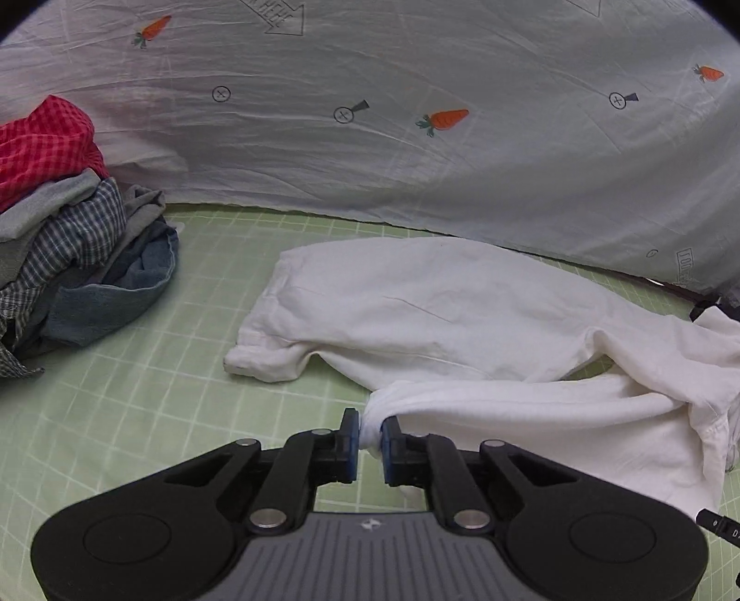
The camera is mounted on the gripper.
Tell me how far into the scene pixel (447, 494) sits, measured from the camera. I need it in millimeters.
~70 millimeters
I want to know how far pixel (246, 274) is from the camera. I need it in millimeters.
~408 millimeters
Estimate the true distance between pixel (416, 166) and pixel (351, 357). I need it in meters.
~0.321 meters
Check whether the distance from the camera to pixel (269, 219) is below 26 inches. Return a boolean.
true
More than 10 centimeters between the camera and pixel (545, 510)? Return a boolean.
false
